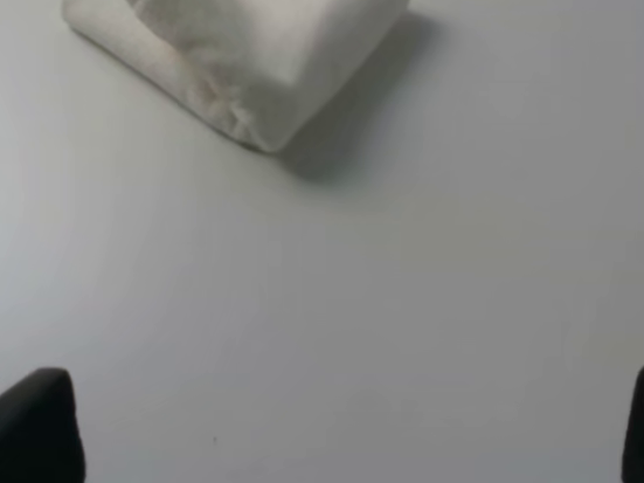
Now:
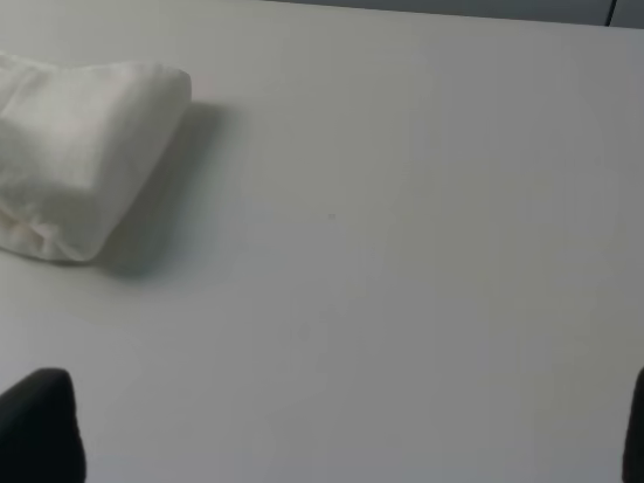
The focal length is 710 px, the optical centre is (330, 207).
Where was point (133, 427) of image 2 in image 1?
[279, 325]
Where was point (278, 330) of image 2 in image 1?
[435, 275]
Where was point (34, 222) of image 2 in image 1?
[234, 104]
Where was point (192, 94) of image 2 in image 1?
[410, 1]
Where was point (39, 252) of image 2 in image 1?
[230, 130]
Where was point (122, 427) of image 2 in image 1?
[269, 321]
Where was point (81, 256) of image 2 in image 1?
[266, 146]
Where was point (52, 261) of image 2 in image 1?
[240, 142]
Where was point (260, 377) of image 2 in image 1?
[406, 316]
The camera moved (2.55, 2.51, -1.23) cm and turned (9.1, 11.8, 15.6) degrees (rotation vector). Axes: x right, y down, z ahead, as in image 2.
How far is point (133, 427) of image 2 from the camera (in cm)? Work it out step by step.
In image 1: (279, 325)
Lens distortion: small
Without the rotation = (279, 325) rotated by (-9.1, -11.8, -15.6) degrees = (177, 481)
Parallax in y = 481 - 427 = 54 px
Pixels from centre = 481 - 207 = 274 px
Depth = (focal length × move down - pixels from centre × move ahead) / parallax = (710 × 2.51 - 274 × (-1.23)) / 54 = (1782.1 - (-337.02)) / 54 = 2119.12 / 54 = 39.2 cm
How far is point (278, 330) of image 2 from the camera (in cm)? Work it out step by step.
In image 1: (435, 275)
Lens distortion: small
Without the rotation = (435, 275) rotated by (-9.1, -11.8, -15.6) degrees = (320, 377)
Parallax in y = 377 - 330 = 47 px
Pixels from centre = 377 - 207 = 170 px
Depth = (focal length × move down - pixels from centre × move ahead) / parallax = (710 × 2.51 - 170 × (-1.23)) / 47 = (1782.1 - (-209.1)) / 47 = 1991.2 / 47 = 42.4 cm
